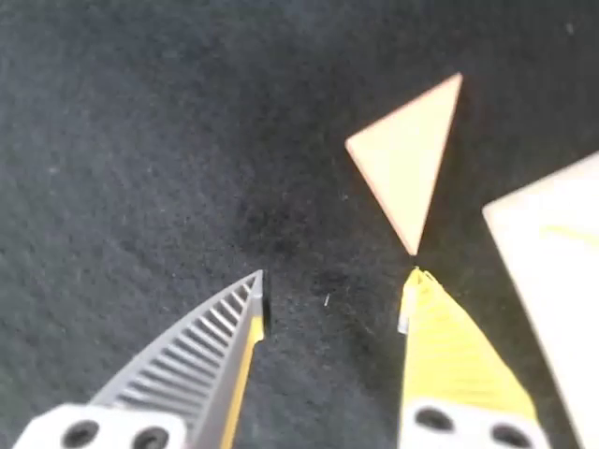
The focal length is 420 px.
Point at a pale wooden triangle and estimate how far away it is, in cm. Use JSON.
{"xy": [407, 154], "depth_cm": 13.3}
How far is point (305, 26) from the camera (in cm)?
12.8
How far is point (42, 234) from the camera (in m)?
0.16
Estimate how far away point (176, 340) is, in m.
0.10
